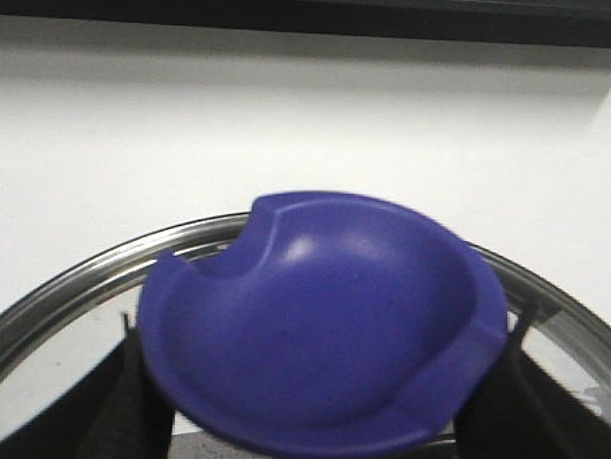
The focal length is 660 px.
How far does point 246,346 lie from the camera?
0.372 ft

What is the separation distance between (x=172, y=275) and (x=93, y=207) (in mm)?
315

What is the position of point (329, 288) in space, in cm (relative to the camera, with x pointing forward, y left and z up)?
(12.4, -0.4, -1.1)

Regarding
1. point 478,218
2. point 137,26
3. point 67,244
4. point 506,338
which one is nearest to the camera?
point 506,338

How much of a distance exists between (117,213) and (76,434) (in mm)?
350

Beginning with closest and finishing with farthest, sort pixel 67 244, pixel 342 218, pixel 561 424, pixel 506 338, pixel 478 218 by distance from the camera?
1. pixel 561 424
2. pixel 506 338
3. pixel 342 218
4. pixel 67 244
5. pixel 478 218

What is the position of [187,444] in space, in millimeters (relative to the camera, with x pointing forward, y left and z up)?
(501, 85, -155)

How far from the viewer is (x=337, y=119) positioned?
17.04 inches

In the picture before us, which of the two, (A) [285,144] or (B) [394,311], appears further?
(A) [285,144]

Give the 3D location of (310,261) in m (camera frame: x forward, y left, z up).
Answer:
(0.127, -0.001, -0.006)

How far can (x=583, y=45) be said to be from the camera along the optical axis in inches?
15.37

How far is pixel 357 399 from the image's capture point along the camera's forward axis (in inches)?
4.25

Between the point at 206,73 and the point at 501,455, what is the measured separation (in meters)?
0.336

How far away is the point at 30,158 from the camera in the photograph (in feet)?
1.273

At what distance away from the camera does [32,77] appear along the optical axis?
370mm

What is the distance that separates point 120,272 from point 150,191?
240 mm

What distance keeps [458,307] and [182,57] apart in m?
0.313

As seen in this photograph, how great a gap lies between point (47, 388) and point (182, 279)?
1.258 ft

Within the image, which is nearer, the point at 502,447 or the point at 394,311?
the point at 502,447

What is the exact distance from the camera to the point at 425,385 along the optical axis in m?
0.103

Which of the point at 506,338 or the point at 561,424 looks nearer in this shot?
the point at 561,424

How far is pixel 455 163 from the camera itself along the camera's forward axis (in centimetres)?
47.1

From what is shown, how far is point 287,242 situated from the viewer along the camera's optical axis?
0.128m
